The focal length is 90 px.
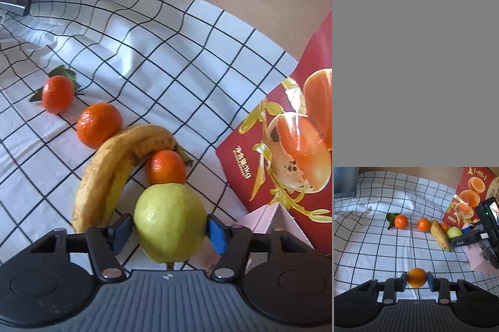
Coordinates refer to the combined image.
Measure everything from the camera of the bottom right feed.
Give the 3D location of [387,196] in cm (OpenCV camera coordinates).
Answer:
(-11.0, -20.5, 31.8)

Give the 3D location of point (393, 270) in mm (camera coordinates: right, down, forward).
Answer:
(-51, 46, 202)

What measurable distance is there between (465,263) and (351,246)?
34.2 cm

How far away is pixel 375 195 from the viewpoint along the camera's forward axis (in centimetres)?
30.8

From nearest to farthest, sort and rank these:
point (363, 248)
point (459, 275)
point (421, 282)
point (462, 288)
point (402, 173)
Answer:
1. point (462, 288)
2. point (421, 282)
3. point (363, 248)
4. point (459, 275)
5. point (402, 173)

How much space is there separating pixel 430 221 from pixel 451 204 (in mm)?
144

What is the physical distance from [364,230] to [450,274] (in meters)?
0.282

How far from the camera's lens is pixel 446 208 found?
1.400 ft

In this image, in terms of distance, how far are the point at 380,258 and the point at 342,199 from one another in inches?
13.02

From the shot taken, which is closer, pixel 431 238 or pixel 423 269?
pixel 423 269

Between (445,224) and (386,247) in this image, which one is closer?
(386,247)

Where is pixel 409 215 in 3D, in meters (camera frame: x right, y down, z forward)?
(-0.027, -0.132, 0.353)

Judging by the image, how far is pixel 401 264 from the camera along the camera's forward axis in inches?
8.59

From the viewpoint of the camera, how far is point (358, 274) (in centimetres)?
17.0

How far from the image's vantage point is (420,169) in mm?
290

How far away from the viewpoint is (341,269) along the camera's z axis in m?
0.161

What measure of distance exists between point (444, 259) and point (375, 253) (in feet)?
0.619

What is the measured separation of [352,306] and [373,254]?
183 mm

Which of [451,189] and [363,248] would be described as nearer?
[363,248]

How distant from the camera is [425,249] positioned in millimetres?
272

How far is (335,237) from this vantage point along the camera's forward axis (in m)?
0.185

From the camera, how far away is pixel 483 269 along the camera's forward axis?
25.4 centimetres

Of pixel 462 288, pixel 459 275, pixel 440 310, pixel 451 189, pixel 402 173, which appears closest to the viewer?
pixel 440 310
